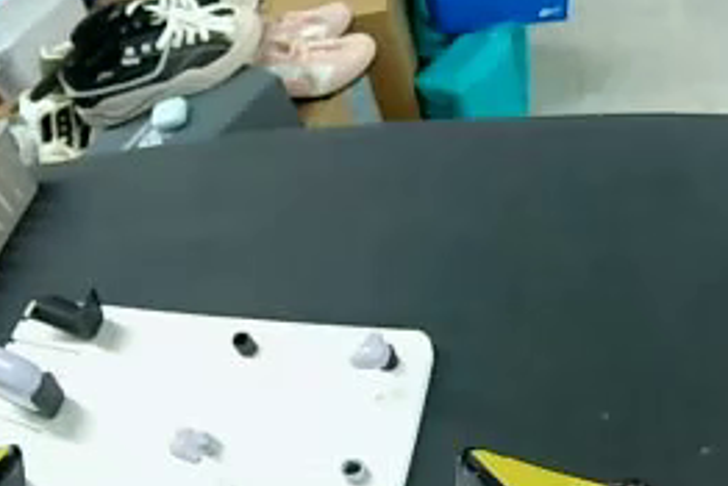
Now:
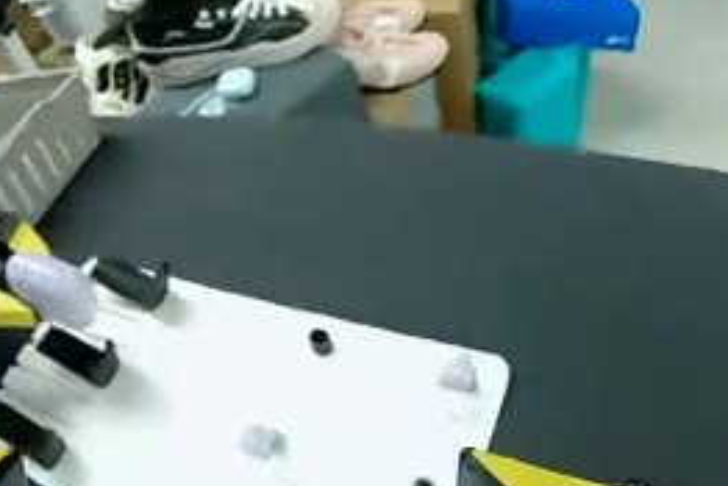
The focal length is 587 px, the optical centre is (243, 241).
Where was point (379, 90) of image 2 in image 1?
[311, 98]
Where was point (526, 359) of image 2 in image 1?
[454, 332]
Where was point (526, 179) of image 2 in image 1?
[436, 156]
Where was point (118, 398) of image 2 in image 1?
[66, 427]
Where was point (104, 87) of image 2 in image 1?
[48, 137]
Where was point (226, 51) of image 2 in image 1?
[156, 84]
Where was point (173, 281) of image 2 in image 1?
[107, 309]
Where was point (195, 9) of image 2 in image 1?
[121, 47]
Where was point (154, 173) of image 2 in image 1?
[88, 210]
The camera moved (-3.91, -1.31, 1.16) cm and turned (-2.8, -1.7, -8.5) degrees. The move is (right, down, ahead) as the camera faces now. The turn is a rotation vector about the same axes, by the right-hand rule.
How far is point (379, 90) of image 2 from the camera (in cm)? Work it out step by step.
Match in image 1: (311, 98)
Lens distortion: too large to triangulate
Estimated depth ≈ 87.8 cm
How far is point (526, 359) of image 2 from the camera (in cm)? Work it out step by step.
Match in image 1: (454, 332)
Lens distortion: too large to triangulate
Estimated depth ≈ 27.5 cm
